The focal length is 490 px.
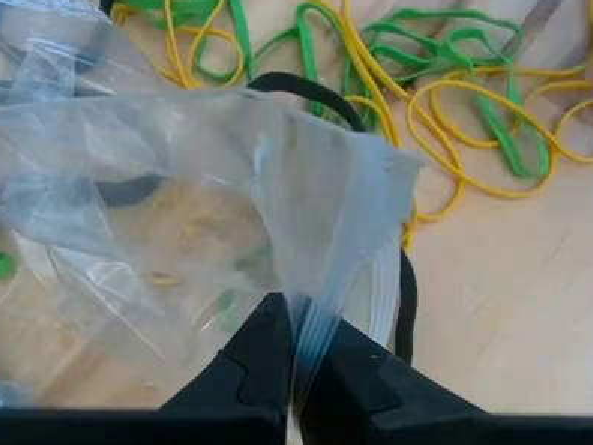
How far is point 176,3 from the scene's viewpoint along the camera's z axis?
0.228 m

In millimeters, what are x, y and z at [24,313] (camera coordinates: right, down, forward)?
(-114, 38, 190)

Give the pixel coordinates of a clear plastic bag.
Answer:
[150,154]

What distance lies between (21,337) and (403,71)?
0.208m

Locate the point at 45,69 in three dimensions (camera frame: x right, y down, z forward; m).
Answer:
(-0.106, -0.065, 0.194)

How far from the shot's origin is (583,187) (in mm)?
233

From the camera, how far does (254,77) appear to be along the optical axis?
0.230 meters

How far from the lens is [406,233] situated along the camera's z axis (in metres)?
0.217

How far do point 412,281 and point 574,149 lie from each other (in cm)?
10.0

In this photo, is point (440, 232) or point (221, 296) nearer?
point (221, 296)

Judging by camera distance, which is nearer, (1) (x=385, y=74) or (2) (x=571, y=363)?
(2) (x=571, y=363)

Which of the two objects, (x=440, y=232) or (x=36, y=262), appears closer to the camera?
(x=36, y=262)

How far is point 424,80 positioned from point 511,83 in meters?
0.040

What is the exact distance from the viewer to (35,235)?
178mm

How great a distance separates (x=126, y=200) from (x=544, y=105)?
19.5 centimetres

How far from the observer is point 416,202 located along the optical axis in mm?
222

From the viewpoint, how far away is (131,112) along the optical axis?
184 millimetres

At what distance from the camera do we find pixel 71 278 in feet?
0.623
